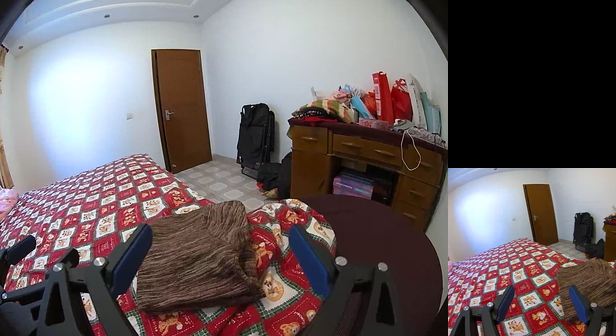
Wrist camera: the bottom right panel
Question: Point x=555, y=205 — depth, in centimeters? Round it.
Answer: 238 cm.

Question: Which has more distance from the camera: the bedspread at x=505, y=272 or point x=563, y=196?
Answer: Point x=563, y=196.

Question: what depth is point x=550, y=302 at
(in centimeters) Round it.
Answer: 27 cm.

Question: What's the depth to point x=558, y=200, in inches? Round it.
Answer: 86 in.

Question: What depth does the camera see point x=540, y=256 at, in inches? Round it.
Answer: 26 in.

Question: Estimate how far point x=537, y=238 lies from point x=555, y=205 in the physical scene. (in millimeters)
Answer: 1157 mm.

